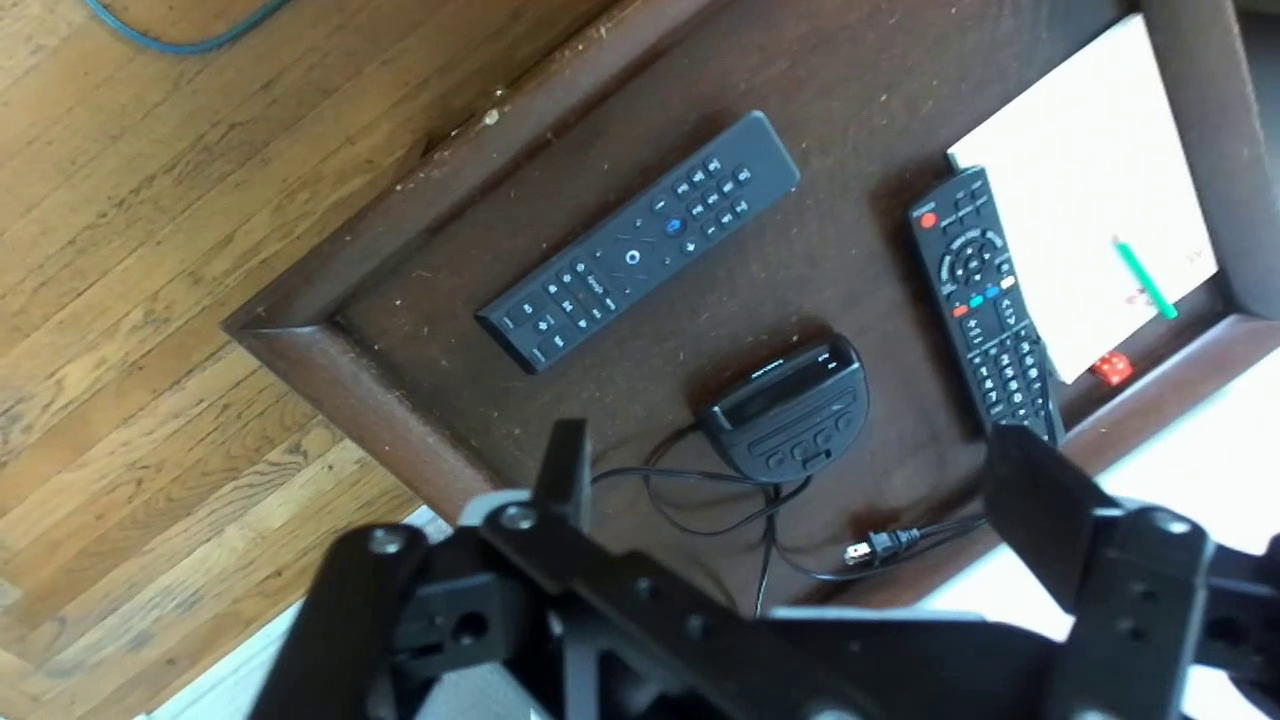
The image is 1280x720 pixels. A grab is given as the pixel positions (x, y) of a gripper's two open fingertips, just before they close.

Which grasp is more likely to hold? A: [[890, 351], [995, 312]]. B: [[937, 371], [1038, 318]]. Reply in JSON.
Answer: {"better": "B", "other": "finger_hits_object"}

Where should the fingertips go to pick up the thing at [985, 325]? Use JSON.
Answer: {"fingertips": [[920, 350], [1033, 295]]}

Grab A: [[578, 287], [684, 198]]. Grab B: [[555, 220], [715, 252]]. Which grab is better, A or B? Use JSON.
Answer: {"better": "B", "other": "too_narrow"}

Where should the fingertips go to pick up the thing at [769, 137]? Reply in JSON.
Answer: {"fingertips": [[592, 194], [665, 290]]}

